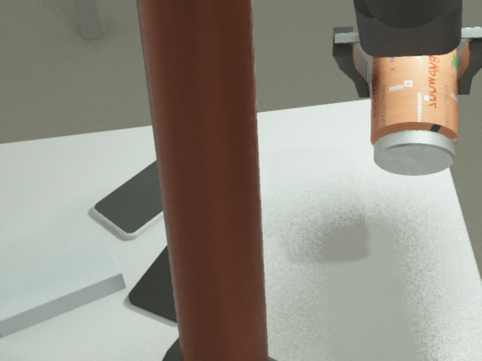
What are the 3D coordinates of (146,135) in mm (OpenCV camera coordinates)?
(-111, -53, 1200)

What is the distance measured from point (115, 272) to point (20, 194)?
197mm

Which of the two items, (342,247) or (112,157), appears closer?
(342,247)

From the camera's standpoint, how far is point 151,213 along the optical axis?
1.10m

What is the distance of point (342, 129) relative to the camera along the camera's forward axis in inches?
46.00

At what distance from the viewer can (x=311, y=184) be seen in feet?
3.65

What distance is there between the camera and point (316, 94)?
2395 millimetres

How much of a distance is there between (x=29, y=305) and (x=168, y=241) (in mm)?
361

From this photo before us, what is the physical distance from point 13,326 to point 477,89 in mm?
1581

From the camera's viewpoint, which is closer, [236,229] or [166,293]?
[236,229]

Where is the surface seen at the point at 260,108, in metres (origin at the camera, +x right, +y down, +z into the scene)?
(0.047, -0.168, 2.382)

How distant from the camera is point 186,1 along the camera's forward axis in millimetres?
547

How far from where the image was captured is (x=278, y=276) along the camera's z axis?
1.02 metres

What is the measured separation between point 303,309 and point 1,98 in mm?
1696

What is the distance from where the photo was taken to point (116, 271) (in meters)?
1.02

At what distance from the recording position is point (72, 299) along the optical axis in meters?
1.02

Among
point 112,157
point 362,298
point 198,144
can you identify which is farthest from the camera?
point 112,157
